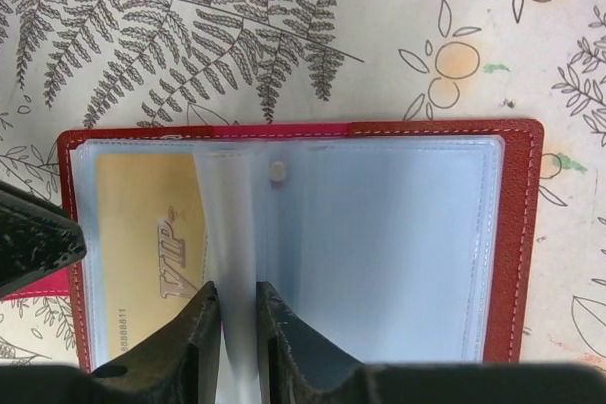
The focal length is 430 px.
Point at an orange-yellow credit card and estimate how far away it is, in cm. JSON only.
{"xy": [136, 243], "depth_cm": 15.7}
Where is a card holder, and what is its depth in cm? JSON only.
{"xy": [517, 243], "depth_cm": 13.8}
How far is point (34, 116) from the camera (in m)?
0.158
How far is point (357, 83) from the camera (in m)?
0.137
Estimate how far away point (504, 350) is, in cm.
14.5
